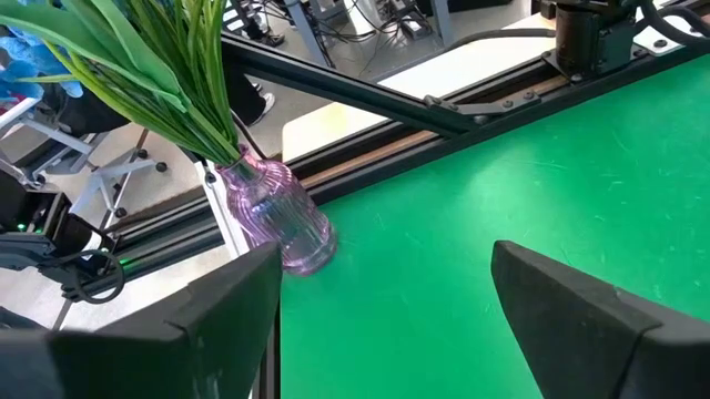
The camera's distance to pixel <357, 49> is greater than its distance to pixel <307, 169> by 66.3 in.
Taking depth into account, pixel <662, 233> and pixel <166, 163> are 108.1 in apart.
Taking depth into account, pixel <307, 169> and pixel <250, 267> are 13.2 in apart.
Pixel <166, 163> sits 99.0 in from the camera.
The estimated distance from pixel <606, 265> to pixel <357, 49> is 81.4 in.
